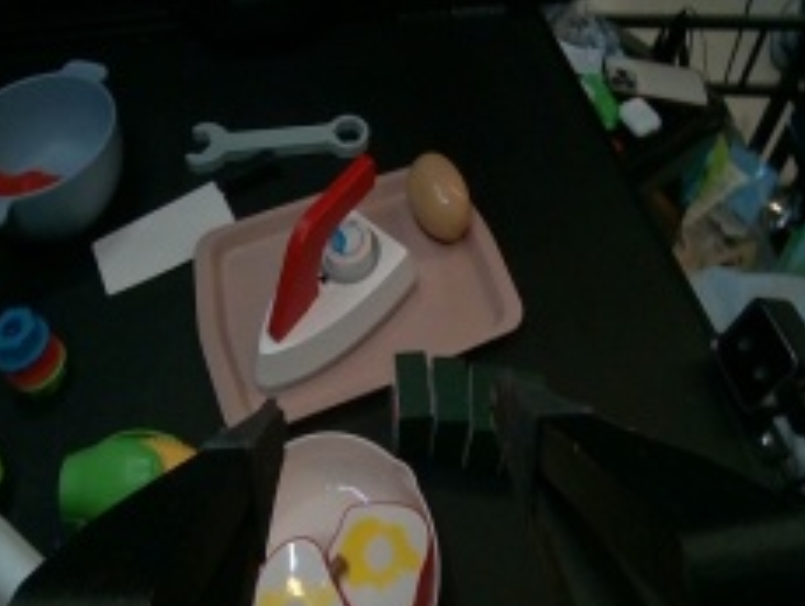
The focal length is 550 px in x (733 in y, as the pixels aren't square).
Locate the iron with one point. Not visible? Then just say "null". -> (327, 264)
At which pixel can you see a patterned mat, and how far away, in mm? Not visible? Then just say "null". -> null
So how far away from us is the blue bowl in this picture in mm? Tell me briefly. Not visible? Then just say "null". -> Roughly 450 mm from the viewpoint.
